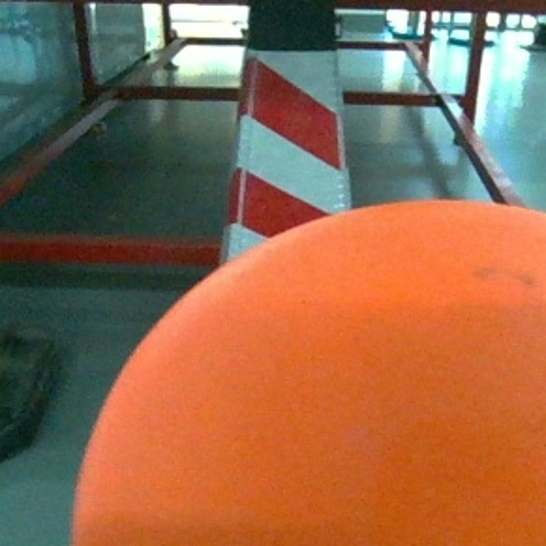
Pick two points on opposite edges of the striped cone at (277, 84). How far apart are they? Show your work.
Actual size ≈ 11.8 cm
Endpoints: (243, 81), (340, 91)
Size in the image = √((340 − 243)² + (91 − 81)²) = 98 px
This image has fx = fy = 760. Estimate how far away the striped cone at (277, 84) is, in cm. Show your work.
Distance = focal length × actual size ÷ size in the image = 760 × 11.8 ÷ 98 = 91.5 cm
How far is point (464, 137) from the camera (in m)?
2.071
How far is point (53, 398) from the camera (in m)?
1.176
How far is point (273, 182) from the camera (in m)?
0.943
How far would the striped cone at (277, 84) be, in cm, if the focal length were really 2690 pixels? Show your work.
Distance = focal length × actual size ÷ size in the image = 2690 × 11.8 ÷ 98 = 323.9 cm
